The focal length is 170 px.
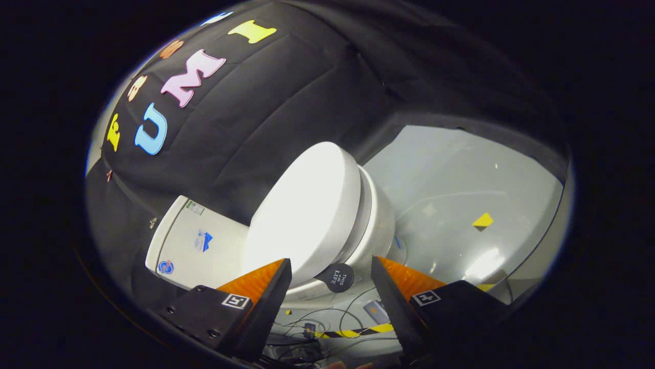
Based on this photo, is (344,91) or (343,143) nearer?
(344,91)

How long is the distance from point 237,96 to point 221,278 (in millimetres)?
890

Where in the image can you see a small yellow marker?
(482, 221)

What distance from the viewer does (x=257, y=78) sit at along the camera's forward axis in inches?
22.83

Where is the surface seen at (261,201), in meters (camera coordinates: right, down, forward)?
(-0.464, 0.107, 1.015)

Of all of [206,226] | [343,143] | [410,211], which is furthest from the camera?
[343,143]

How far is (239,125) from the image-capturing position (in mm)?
698

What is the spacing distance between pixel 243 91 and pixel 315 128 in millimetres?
485

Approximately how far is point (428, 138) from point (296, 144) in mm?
749

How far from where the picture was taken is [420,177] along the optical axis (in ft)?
2.215

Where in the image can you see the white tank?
(197,243)

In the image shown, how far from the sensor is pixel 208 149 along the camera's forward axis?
0.687 metres

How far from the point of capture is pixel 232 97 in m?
0.591

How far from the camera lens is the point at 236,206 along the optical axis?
95.7 cm

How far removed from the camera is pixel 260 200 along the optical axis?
100.8cm

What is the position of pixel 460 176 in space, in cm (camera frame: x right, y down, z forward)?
(52.8, -5.2, 52.4)

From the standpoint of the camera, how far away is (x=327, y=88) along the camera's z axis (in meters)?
0.753

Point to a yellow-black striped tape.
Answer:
[358,331]

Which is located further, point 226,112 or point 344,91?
point 344,91

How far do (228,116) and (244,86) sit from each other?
199 mm
